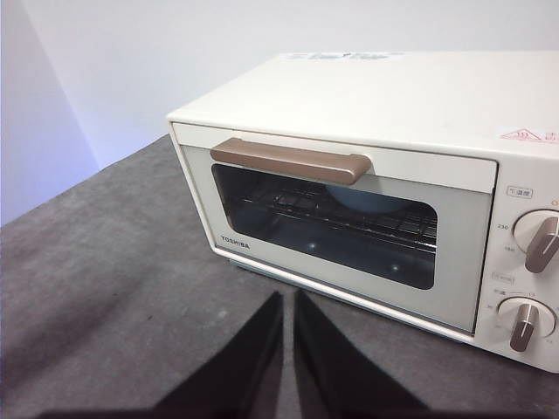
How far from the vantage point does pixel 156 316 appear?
0.443 metres

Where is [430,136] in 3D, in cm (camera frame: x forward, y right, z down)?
(25.4, 9.2, -4.6)

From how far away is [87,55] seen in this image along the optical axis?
897mm

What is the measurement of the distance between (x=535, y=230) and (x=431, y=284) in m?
0.098

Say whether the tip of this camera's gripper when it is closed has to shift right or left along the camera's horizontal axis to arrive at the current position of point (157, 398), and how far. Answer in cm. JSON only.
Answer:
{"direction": "left", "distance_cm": 11.7}

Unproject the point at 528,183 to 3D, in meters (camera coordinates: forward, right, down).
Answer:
(0.226, 0.138, -0.014)

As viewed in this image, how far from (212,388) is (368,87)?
324 mm

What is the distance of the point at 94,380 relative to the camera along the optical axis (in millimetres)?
385

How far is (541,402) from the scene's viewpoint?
30.1 cm

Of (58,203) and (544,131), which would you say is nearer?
(544,131)

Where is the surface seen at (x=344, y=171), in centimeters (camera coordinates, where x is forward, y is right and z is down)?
(26.3, 3.9, -2.5)

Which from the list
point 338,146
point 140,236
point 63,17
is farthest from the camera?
point 63,17

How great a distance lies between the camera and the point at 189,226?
0.581 meters

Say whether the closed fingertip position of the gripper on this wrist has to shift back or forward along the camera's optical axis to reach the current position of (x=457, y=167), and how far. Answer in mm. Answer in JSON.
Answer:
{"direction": "forward", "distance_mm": 121}

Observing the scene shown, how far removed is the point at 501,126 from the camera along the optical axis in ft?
0.820

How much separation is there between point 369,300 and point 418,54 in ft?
0.833

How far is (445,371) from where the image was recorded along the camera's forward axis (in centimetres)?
33.6

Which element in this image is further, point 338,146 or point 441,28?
point 441,28

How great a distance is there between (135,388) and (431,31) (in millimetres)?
607

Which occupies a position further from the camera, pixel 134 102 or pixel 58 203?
pixel 134 102

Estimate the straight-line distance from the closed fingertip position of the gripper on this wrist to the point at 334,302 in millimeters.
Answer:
308

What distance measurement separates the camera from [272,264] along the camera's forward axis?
1.419ft

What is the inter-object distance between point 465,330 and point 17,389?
425mm

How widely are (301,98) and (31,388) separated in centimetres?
38.6

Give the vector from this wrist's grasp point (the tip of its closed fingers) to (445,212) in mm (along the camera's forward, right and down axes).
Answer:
(147, 107, -27)

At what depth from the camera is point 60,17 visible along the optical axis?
879 millimetres

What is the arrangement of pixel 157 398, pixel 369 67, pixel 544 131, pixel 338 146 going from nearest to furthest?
pixel 544 131 < pixel 338 146 < pixel 157 398 < pixel 369 67
